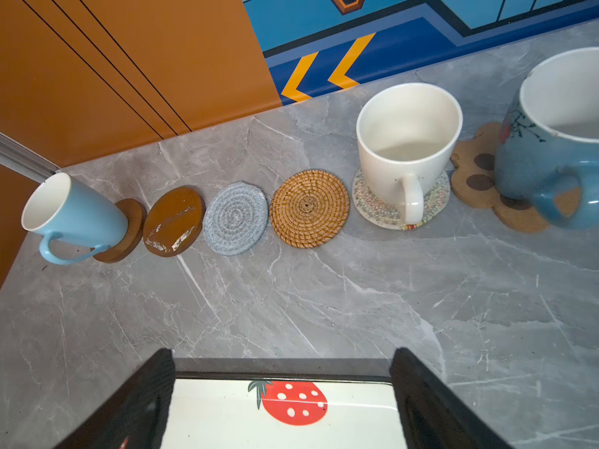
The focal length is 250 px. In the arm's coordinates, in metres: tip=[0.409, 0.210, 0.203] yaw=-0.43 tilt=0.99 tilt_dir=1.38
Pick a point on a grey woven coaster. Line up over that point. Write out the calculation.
Grey woven coaster: at (236, 214)
Where the gripper would land: (347, 359)
Error right in the image ≈ -0.137 m
Error up in the image ≈ 0.175 m
Image right, in the arm's axes = (cos(yaw), sin(yaw)) = (cos(-0.43), sin(-0.43)) = (0.909, -0.417)
Image up, in the arm's axes = (-sin(yaw), cos(yaw)) = (0.417, 0.909)
Move = error right × image right + error up × image up = -0.137 × (0.909, -0.417) + 0.175 × (0.417, 0.909) = (-0.052, 0.216) m
New position = tip + move = (0.409, 0.210) + (-0.052, 0.216) = (0.357, 0.426) m
Distance to move = √((-0.052)² + 0.216²) = 0.222 m
Already lined up (within 0.02 m)? 0.222 ≥ 0.02, so no
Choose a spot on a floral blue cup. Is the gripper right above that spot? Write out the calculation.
Floral blue cup: at (577, 122)
Where the gripper would land: (347, 359)
Error right in the image ≈ 0.221 m
Error up in the image ≈ 0.166 m
Image right, in the arm's axes = (cos(yaw), sin(yaw)) = (cos(-0.43), sin(-0.43)) = (0.909, -0.417)
Image up, in the arm's axes = (-sin(yaw), cos(yaw)) = (0.417, 0.909)
Move = error right × image right + error up × image up = 0.221 × (0.909, -0.417) + 0.166 × (0.417, 0.909) = (0.270, 0.059) m
New position = tip + move = (0.409, 0.210) + (0.270, 0.059) = (0.679, 0.269) m
Distance to move = √(0.270² + 0.059²) = 0.276 m
Lined up (within 0.02 m)? 0.276 ≥ 0.02, so no
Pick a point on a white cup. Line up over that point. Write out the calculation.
White cup: at (410, 117)
Where the gripper would land: (347, 359)
Error right in the image ≈ 0.095 m
Error up in the image ≈ 0.196 m
Image right, in the arm's axes = (cos(yaw), sin(yaw)) = (cos(-0.43), sin(-0.43)) = (0.909, -0.417)
Image up, in the arm's axes = (-sin(yaw), cos(yaw)) = (0.417, 0.909)
Move = error right × image right + error up × image up = 0.095 × (0.909, -0.417) + 0.196 × (0.417, 0.909) = (0.168, 0.139) m
New position = tip + move = (0.409, 0.210) + (0.168, 0.139) = (0.577, 0.349) m
Distance to move = √(0.168² + 0.139²) = 0.218 m
Already lined up (within 0.02 m)? 0.218 ≥ 0.02, so no
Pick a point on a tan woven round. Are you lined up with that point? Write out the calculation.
Tan woven round: at (310, 201)
Where the gripper would land: (347, 359)
Error right in the image ≈ -0.027 m
Error up in the image ≈ 0.174 m
Image right, in the arm's axes = (cos(yaw), sin(yaw)) = (cos(-0.43), sin(-0.43)) = (0.909, -0.417)
Image up, in the arm's axes = (-sin(yaw), cos(yaw)) = (0.417, 0.909)
Move = error right × image right + error up × image up = -0.027 × (0.909, -0.417) + 0.174 × (0.417, 0.909) = (0.048, 0.169) m
New position = tip + move = (0.409, 0.210) + (0.048, 0.169) = (0.457, 0.379) m
Distance to move = √(0.048² + 0.169²) = 0.176 m
Lined up (within 0.02 m)? 0.176 ≥ 0.02, so no
